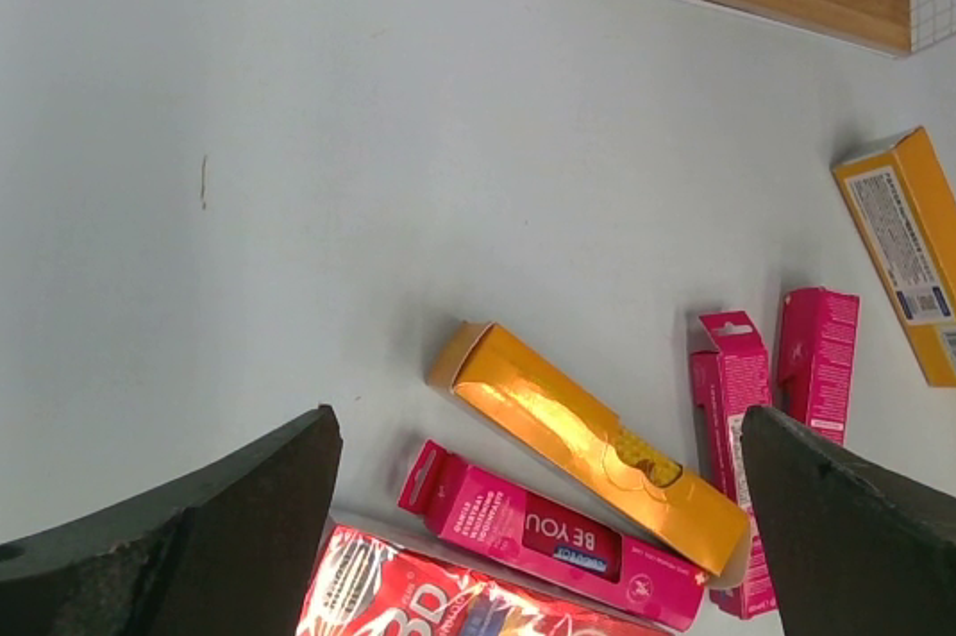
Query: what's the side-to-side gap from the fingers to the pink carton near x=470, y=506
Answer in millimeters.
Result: Left by 34 mm
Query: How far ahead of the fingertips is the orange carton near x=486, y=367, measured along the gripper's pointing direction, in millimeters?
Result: 115 mm
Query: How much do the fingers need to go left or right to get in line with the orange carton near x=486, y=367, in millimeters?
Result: Left by 25 mm
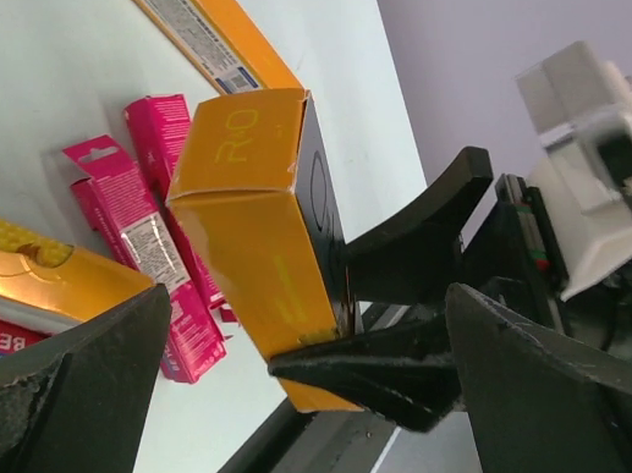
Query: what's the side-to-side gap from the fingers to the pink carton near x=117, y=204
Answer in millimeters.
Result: Left by 122 mm
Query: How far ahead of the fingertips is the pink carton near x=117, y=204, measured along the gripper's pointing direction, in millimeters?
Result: 132 mm
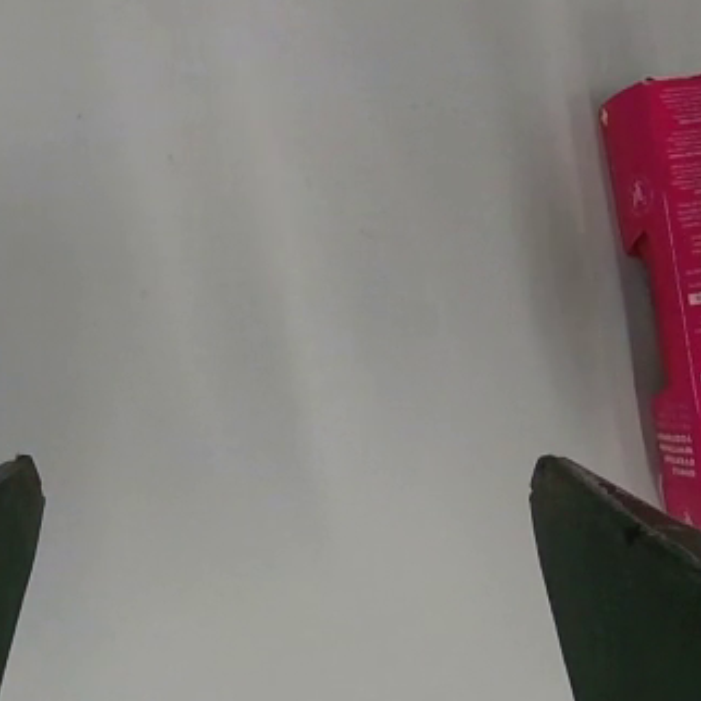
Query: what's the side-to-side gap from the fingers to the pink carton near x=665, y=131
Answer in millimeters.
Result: Right by 140 mm
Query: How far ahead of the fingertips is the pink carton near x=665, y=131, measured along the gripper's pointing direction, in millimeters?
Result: 186 mm
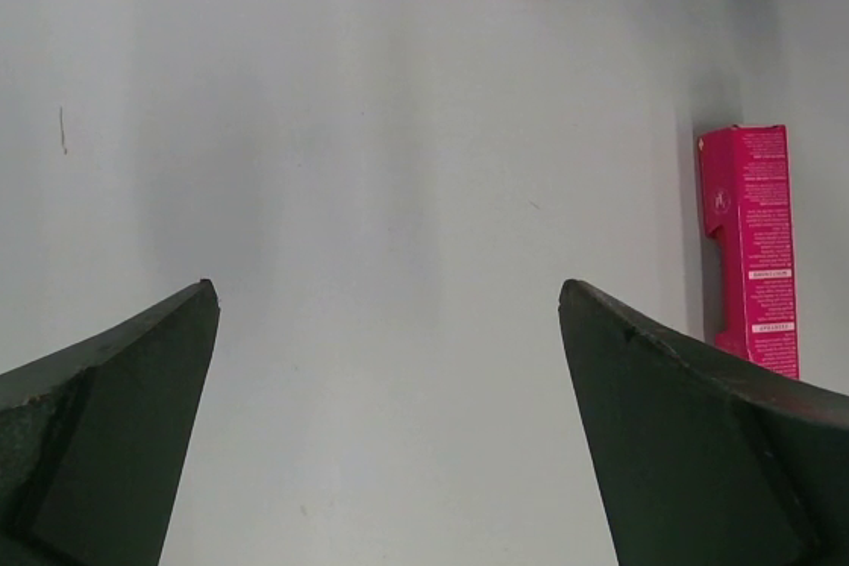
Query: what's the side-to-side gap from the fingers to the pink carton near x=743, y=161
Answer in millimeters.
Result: Right by 196 mm
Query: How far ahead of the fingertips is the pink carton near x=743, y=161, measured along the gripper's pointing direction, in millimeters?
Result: 152 mm
